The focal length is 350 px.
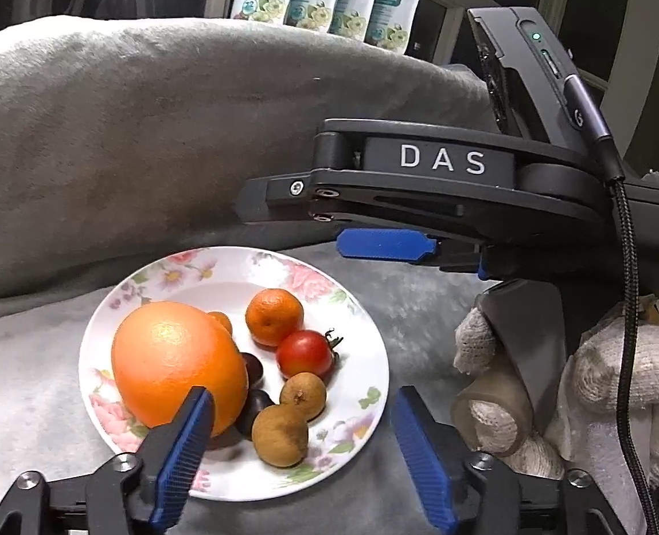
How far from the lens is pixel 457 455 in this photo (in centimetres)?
7.8

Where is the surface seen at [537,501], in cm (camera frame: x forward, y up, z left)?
(6.2, -5.6, -5.3)

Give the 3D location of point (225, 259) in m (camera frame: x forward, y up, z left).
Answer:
(0.248, 0.007, 0.075)

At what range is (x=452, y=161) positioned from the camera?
0.083 m

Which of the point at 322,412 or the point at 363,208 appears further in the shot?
the point at 322,412

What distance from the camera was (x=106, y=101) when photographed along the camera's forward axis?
0.159 meters

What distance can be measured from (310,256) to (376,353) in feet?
0.445

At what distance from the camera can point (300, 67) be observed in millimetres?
225

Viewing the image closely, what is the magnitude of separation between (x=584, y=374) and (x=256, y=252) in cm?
22.0

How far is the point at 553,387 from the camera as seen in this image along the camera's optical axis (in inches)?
3.94

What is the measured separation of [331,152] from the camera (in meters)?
0.091

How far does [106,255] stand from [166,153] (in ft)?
0.290

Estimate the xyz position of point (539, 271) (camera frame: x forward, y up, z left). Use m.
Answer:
(0.096, 0.000, -0.066)

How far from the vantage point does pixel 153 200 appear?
0.215m

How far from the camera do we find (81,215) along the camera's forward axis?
187 millimetres

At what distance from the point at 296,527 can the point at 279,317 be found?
0.397 ft

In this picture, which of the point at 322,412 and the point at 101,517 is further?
the point at 322,412

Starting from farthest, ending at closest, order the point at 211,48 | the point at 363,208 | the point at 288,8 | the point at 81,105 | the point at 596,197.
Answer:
the point at 288,8 > the point at 211,48 > the point at 81,105 > the point at 363,208 > the point at 596,197

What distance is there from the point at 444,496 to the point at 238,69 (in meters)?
0.245

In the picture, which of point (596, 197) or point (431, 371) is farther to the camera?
point (431, 371)

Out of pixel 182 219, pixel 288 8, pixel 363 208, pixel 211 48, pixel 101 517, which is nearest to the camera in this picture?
pixel 101 517

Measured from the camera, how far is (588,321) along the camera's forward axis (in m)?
0.095

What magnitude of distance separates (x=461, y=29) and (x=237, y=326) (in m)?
1.507
